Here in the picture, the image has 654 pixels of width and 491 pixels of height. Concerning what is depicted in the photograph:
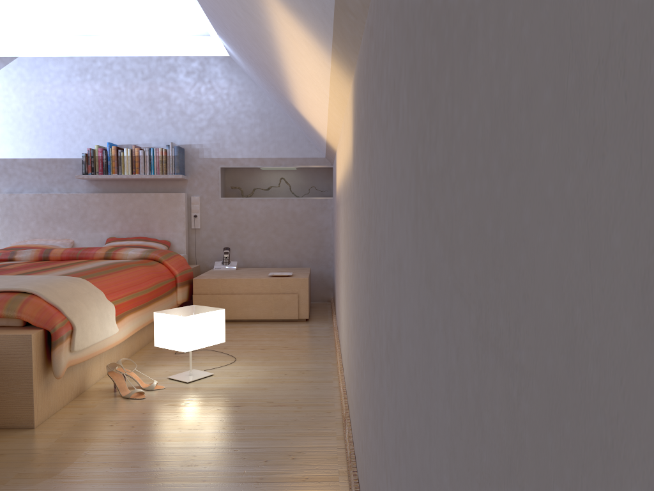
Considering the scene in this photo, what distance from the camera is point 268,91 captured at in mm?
4590

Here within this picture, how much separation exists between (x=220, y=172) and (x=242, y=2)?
2.77 m

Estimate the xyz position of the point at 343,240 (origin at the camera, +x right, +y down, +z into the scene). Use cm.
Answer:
(8, -2, 263)

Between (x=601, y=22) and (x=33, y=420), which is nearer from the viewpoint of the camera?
(x=601, y=22)

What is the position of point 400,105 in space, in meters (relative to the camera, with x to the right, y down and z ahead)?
(0.09, -0.18, 0.73)

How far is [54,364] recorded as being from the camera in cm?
220

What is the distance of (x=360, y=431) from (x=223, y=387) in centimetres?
126

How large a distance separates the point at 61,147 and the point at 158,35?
1.32 m

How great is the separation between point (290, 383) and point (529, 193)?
2515mm

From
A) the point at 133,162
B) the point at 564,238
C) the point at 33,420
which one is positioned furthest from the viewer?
the point at 133,162

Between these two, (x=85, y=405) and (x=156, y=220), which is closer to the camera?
(x=85, y=405)

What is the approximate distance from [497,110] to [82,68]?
5435 mm

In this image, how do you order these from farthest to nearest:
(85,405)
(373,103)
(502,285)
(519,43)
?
(85,405), (373,103), (502,285), (519,43)

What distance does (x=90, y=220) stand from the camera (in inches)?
197

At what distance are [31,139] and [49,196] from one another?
555mm

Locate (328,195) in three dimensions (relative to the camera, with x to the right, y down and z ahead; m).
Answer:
(0.02, -0.48, 5.41)

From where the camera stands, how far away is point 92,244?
5.02 metres

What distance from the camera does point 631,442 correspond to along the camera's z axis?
186 millimetres

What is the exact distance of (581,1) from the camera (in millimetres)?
221

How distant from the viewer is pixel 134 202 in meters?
5.00

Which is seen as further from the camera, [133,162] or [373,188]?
[133,162]

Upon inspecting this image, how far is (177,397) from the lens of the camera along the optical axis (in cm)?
248

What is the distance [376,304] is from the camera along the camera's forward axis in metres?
1.06
